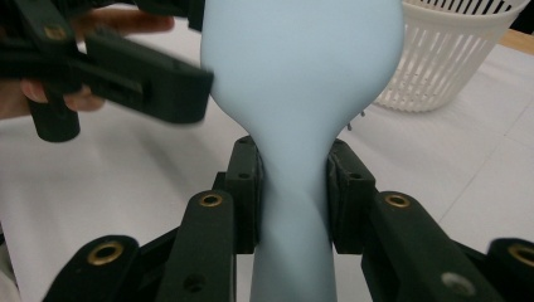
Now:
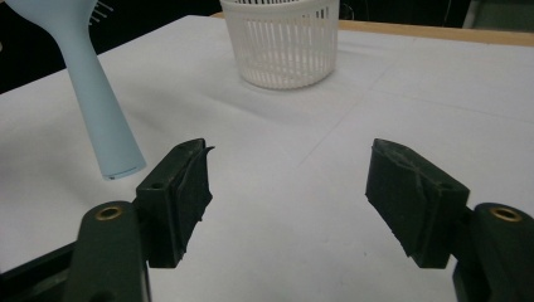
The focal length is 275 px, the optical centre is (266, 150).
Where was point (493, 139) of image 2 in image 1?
out of view
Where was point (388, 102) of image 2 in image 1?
[533, 163]
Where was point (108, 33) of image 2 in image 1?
out of view
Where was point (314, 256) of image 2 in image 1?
out of view
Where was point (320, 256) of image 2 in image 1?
out of view
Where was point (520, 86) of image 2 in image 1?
out of view
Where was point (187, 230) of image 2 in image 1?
on the gripper
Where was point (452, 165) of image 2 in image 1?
out of view
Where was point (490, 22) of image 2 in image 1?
out of view
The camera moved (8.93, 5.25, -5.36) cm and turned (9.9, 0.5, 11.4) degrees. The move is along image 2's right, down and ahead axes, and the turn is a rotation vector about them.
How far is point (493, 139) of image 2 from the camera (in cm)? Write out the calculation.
In image 1: out of view, so can't triangulate
Depth ≈ 21.2 cm
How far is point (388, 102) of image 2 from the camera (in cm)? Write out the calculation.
In image 1: (533, 163)
Lens distortion: small
Without the rotation = (533, 163) rotated by (-9.9, -0.5, -11.4) degrees = (532, 157)
Parallax in x = 532 - 388 = 144 px
Pixels from centre = 532 - 266 = 266 px
Depth = (focal length × move right - pixels from centre × move ahead) / parallax = (275 × 8.93 - 266 × (-5.36)) / 144 = (2455.75 - (-1425.76)) / 144 = 3881.51 / 144 = 27.0 cm
